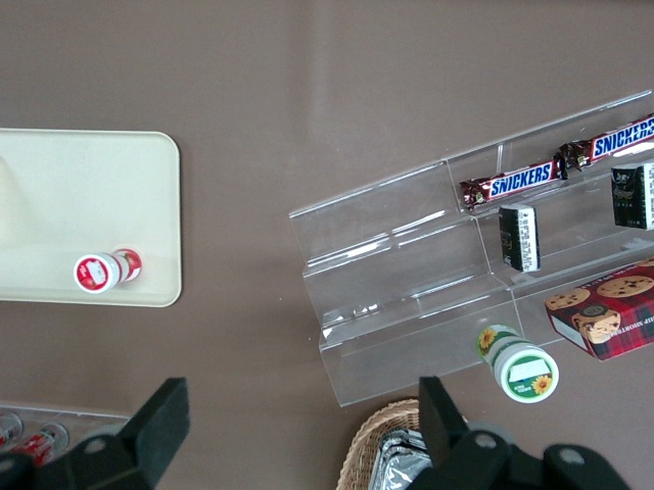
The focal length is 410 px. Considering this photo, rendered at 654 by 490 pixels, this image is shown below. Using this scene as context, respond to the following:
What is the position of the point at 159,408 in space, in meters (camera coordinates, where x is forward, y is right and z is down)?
(0.121, -0.051, 0.050)

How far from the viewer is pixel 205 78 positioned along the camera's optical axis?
1.894 ft

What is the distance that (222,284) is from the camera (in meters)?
0.613

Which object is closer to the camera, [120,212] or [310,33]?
[310,33]

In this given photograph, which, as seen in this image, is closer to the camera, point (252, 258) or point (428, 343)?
point (428, 343)

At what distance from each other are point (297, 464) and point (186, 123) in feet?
1.814

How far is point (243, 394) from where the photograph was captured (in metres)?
0.637

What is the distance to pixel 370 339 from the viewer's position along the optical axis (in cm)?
59.4

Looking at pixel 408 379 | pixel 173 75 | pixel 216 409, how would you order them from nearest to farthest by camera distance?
pixel 408 379 → pixel 173 75 → pixel 216 409

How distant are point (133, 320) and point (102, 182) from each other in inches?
8.41

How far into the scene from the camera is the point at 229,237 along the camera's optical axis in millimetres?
604

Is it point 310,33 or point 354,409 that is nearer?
point 310,33

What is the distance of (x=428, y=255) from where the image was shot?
592 millimetres

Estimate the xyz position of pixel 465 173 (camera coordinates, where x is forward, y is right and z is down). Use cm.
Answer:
(57.2, 18.6, -9.7)

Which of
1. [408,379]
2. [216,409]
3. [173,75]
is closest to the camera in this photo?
[408,379]

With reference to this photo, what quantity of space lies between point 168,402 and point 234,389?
55.3cm

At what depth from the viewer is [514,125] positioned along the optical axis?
564 mm

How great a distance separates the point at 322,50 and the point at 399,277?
33.8 cm

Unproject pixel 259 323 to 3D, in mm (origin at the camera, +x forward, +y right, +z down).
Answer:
(619, -113, 124)

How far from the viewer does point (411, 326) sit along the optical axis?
1.924 ft

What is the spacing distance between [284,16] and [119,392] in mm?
622

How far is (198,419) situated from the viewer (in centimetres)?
64.7

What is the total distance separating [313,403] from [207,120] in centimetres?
45.5
